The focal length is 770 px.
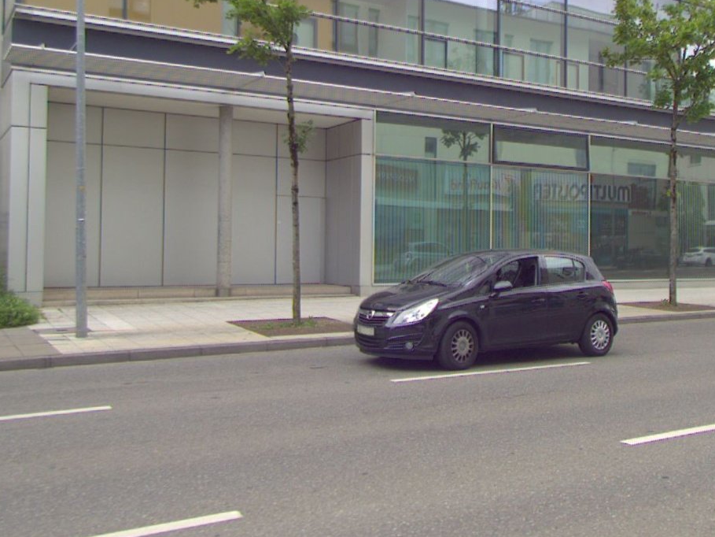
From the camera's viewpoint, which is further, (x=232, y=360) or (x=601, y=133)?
(x=601, y=133)

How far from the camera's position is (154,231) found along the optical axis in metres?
17.9

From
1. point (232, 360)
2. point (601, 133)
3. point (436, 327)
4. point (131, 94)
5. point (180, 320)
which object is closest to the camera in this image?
point (436, 327)

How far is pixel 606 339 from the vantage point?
1096 centimetres

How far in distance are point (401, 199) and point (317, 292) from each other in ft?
102

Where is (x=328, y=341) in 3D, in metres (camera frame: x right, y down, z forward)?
(-0.44, 1.07, 12.02)

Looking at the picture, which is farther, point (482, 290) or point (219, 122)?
point (219, 122)

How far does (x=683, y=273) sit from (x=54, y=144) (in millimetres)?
18714

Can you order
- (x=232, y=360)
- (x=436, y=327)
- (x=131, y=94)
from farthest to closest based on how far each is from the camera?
(x=131, y=94)
(x=232, y=360)
(x=436, y=327)

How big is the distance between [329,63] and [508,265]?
907 cm

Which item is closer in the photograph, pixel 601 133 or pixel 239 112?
pixel 239 112

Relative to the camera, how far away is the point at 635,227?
59.3m

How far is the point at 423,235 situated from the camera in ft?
162

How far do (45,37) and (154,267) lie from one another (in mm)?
5442

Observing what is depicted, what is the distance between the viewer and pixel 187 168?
18.2 meters

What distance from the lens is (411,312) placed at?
9569 mm

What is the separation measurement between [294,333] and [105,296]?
5.50 m

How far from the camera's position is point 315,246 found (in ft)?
65.4

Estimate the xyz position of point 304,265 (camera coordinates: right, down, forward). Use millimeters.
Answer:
(-1359, -68, 19825)

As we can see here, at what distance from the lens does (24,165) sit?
1470 centimetres

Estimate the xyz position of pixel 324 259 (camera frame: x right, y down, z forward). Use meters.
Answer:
(-0.85, -0.24, 19.93)

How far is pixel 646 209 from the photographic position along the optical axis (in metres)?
60.0

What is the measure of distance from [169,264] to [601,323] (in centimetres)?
1059
